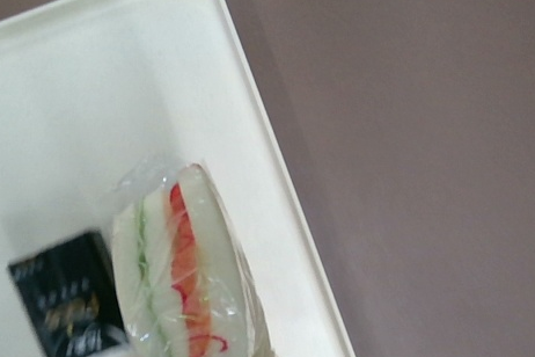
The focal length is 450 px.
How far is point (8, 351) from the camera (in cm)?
28.4
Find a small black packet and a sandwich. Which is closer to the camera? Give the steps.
Small black packet: pixel (71, 301), depth: about 25.6 cm
Sandwich: pixel (183, 278), depth: about 13.8 cm
Comparison: 13.8 < 25.6
Closer: sandwich
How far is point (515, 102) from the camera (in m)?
0.287
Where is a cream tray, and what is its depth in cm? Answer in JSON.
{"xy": [0, 139], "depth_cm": 28.8}
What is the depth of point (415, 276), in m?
0.285
